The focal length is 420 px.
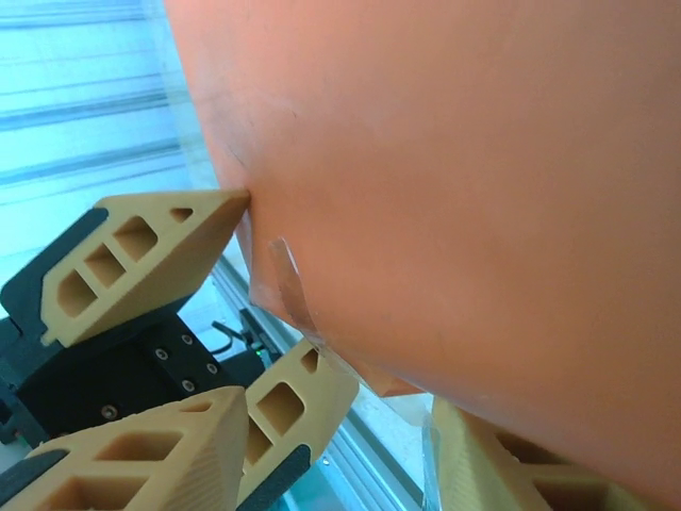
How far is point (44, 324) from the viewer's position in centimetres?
11.6

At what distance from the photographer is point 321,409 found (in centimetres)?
10.9

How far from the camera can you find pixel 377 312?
6.5 cm

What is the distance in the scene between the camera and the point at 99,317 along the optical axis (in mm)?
116

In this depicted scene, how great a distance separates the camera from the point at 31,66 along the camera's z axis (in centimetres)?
54.4

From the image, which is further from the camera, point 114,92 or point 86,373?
point 114,92

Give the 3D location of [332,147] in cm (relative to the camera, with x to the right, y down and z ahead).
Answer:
(-0.1, -1.5, 6.0)

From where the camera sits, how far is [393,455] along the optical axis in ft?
0.96

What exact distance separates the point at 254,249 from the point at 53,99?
0.61 metres

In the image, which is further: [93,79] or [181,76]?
[93,79]

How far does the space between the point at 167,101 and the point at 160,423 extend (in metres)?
0.66

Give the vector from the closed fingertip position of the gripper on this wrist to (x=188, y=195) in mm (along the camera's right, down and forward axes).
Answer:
(-42, -50, 22)

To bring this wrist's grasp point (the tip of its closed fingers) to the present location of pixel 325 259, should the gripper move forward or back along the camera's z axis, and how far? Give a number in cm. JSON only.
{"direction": "back", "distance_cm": 1.9}

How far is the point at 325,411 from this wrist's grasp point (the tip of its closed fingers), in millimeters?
18

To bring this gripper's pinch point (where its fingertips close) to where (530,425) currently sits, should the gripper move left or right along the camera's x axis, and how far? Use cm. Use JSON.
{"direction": "right", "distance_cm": 2.2}

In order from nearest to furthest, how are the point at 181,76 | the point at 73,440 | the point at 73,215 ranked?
the point at 73,440, the point at 181,76, the point at 73,215

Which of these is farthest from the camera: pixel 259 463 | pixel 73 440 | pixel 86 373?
pixel 86 373

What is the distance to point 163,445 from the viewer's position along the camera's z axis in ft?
0.24

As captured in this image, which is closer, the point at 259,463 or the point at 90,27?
the point at 259,463

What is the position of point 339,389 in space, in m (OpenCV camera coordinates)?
(0.001, 0.036, 0.111)

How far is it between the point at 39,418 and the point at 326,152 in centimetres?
11.7

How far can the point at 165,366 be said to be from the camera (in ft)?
0.51

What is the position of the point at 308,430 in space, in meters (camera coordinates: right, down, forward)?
(-0.008, 0.046, 0.109)

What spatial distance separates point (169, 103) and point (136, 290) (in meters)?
0.56

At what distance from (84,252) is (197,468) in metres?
0.08

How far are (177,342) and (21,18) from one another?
590mm

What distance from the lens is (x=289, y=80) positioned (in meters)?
0.06
